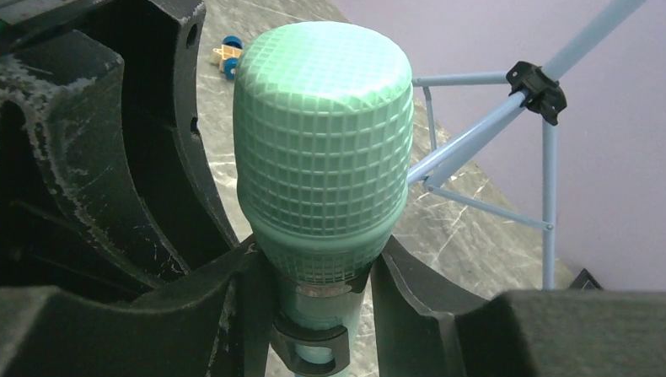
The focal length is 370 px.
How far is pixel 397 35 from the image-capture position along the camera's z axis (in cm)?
71.5

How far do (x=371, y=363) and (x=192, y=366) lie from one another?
0.326 metres

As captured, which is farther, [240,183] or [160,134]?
[160,134]

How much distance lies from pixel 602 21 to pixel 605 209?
35.9 centimetres

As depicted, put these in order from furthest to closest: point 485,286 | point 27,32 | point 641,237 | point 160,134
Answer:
point 641,237, point 485,286, point 160,134, point 27,32

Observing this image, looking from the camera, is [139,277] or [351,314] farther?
[351,314]

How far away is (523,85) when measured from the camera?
33.3 cm

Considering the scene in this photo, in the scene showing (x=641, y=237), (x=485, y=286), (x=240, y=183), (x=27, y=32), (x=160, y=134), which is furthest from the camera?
(x=641, y=237)

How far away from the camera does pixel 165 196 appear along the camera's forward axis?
0.123 m

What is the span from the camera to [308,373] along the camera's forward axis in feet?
0.459

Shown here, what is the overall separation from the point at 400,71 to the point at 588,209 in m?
0.622

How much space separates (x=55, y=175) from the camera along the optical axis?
0.066 meters

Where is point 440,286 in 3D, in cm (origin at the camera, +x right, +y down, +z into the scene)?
(2.4, 2.2, 8.3)

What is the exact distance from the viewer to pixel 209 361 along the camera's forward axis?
0.067m

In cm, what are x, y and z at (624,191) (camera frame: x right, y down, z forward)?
(42.7, 0.4, 52.4)

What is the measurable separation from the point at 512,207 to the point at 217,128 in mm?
502

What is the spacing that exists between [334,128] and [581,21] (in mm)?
610

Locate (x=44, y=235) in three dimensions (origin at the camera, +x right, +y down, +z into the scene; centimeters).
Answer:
(-7.5, 1.2, 9.6)

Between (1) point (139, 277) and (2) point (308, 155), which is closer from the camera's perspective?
(2) point (308, 155)

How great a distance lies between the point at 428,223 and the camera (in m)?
0.507

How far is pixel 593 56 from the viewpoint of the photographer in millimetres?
508

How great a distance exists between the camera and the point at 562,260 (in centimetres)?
60.4

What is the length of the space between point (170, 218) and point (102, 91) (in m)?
0.066
